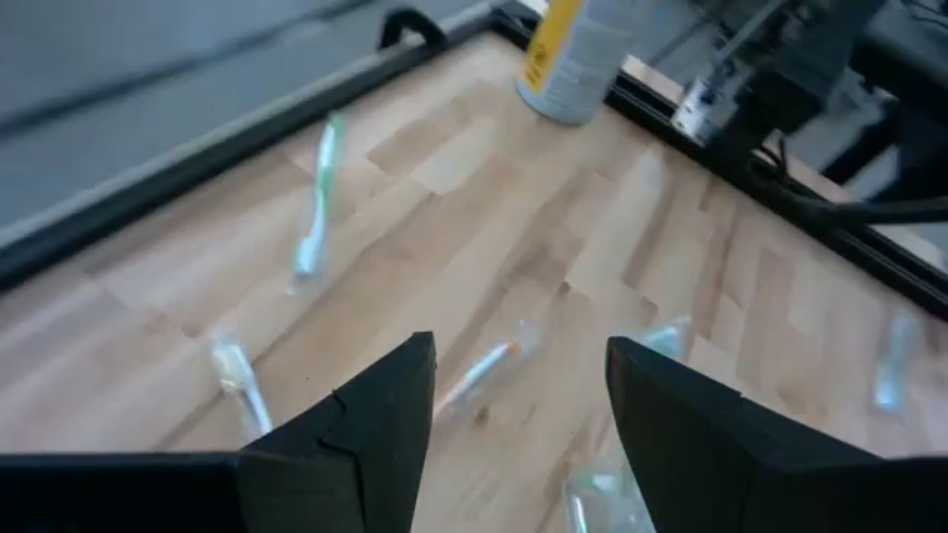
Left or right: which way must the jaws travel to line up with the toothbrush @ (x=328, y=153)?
Confirmed: left.
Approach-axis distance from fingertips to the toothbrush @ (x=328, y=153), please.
33.1 cm along the approach axis.
